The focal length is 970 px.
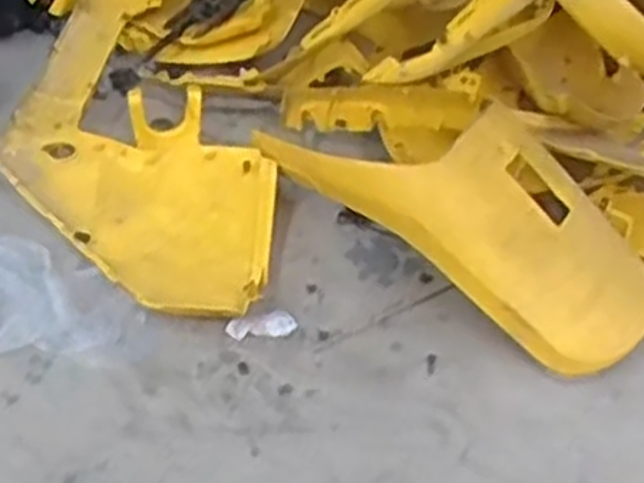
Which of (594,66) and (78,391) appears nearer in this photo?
(78,391)

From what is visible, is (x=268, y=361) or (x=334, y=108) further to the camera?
(x=334, y=108)

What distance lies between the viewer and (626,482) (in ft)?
3.647

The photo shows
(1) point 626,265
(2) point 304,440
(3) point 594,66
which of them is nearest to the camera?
(2) point 304,440

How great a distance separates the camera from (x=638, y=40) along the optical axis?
5.255 feet

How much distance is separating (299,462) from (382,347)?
0.213m

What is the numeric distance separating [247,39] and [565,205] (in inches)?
26.00

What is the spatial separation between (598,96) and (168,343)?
31.88 inches

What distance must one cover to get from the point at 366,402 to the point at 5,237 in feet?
1.779

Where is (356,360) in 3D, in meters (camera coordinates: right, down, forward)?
(0.043, 0.149, 1.217)

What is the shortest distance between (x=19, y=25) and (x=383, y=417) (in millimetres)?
1007

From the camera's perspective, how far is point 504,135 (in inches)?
51.16

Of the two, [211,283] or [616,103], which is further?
[616,103]

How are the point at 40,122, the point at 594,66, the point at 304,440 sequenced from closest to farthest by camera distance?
1. the point at 304,440
2. the point at 40,122
3. the point at 594,66

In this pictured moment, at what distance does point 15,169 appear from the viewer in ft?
4.617

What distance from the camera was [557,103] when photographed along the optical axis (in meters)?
1.600

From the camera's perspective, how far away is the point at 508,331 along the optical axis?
122.0 cm

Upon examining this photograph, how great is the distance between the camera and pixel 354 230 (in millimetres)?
1381

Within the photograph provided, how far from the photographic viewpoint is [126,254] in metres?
1.382

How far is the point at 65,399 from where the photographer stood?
43.85 inches

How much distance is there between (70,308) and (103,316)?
0.043 meters

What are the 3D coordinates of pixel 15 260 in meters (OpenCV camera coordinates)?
(-0.410, 0.024, 1.275)

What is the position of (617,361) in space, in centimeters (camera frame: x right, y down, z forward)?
(36.7, 15.1, 123.9)
